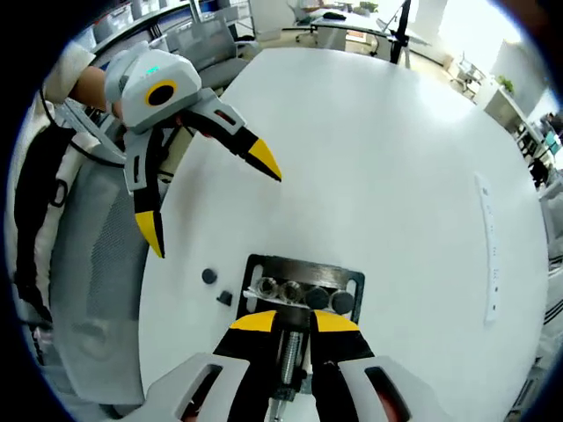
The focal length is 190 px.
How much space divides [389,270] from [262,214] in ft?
0.577

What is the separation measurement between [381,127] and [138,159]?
1.175 feet

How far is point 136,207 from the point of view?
0.134 m

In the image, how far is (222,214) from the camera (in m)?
0.242

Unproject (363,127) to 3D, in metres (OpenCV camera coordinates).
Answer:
(0.129, -0.167, 0.276)

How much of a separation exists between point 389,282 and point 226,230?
0.217m

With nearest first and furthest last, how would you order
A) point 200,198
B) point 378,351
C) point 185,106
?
point 185,106
point 378,351
point 200,198

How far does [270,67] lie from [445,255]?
563 mm

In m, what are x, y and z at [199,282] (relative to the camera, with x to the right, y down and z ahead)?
(-0.118, 0.078, 0.216)

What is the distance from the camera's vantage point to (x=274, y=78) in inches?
13.45

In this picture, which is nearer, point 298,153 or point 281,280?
point 281,280

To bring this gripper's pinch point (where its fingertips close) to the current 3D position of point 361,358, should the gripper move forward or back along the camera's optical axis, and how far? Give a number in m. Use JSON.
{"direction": "back", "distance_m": 0.072}

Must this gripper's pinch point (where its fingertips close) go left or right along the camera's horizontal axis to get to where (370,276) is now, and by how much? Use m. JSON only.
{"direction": "right", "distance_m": 0.094}

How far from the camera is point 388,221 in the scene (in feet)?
0.730

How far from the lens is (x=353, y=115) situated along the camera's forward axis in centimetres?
28.6

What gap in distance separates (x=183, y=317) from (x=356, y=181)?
305mm

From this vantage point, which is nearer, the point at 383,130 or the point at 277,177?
the point at 277,177

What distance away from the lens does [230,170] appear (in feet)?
0.863

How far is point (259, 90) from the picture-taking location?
0.326 m

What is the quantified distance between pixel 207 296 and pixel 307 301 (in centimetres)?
14.1

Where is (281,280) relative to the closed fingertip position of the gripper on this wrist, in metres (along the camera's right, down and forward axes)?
(-0.012, -0.010, 0.040)

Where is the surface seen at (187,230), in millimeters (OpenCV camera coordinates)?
(-145, 11, 239)

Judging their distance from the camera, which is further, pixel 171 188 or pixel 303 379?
pixel 171 188

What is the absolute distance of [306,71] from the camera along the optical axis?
347 mm

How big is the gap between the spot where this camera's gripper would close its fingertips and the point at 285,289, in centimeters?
3.0

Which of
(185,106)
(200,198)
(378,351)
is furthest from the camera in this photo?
(200,198)

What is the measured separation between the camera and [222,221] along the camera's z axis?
0.239 meters
